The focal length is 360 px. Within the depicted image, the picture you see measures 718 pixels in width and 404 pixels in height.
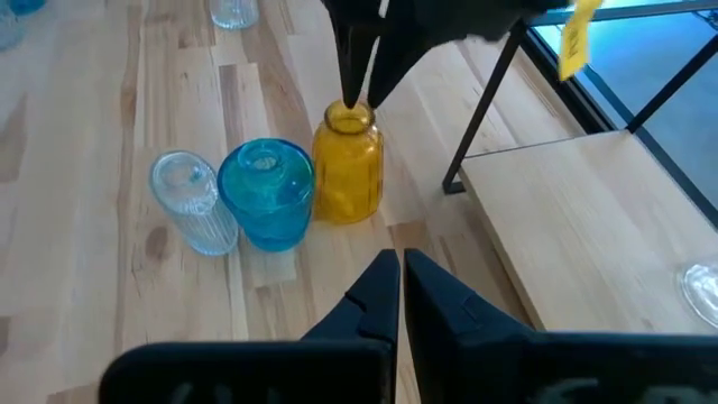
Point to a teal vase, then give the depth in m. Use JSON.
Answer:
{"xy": [267, 192], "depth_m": 0.250}

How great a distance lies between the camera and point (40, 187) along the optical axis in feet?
1.057

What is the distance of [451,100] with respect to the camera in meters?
0.439

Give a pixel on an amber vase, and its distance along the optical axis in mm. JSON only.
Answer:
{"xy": [349, 163], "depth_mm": 269}

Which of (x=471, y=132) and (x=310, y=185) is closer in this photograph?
(x=310, y=185)

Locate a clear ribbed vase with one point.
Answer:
(192, 202)

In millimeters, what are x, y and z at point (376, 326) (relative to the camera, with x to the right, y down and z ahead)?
(2, 21, 62)

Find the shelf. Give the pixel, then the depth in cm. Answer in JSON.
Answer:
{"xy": [583, 225], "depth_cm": 31.0}

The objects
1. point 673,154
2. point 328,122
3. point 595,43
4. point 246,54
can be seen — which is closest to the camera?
point 328,122

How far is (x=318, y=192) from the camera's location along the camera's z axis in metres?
0.306

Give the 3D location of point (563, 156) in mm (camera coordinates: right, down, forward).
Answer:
(190, -44, 349)

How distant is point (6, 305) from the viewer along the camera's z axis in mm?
269

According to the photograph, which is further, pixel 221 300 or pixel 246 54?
pixel 246 54

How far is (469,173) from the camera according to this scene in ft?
1.065

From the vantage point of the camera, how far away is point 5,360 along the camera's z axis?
0.251m

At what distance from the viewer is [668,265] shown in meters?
0.296

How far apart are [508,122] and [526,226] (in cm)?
17.2

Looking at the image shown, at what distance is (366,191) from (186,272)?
161 millimetres

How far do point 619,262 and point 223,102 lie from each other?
409 mm

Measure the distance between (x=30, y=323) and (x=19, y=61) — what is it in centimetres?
31.1

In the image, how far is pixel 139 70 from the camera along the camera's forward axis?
41.1 centimetres
